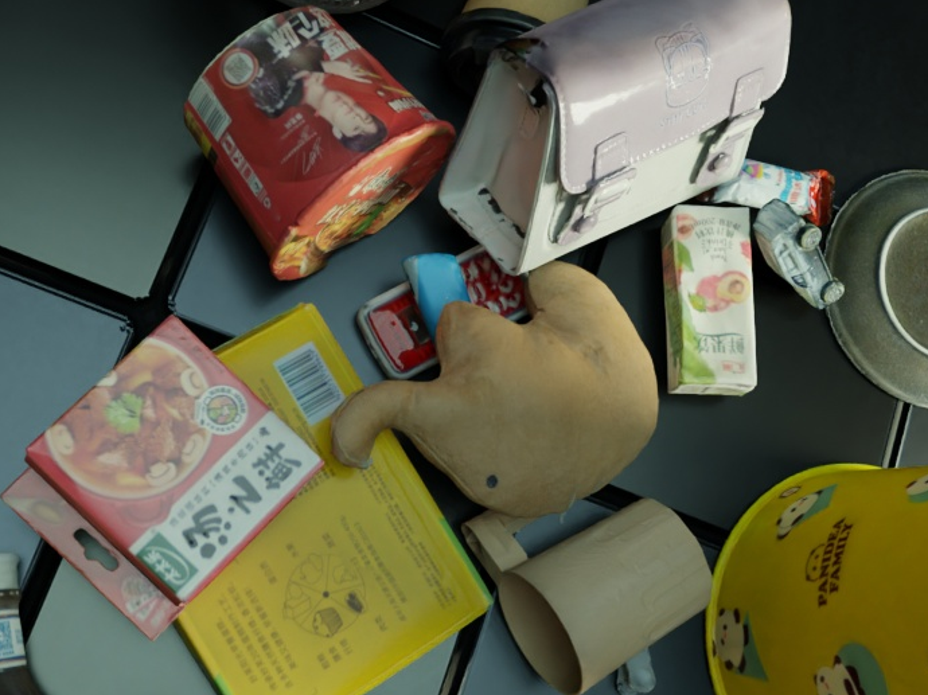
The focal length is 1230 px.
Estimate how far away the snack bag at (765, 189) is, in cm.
85.9
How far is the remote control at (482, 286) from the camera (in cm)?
78.9
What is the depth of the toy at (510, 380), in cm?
72.1
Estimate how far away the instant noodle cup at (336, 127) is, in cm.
72.7
